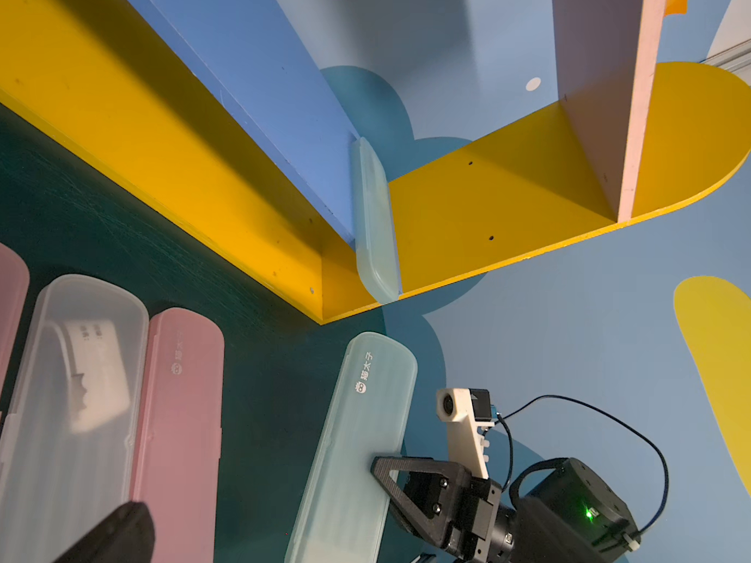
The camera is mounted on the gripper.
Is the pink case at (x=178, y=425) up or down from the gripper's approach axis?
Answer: down
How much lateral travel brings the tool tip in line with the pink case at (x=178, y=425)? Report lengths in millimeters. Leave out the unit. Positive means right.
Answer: -129
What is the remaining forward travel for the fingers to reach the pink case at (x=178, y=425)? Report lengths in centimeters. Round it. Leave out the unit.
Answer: 17
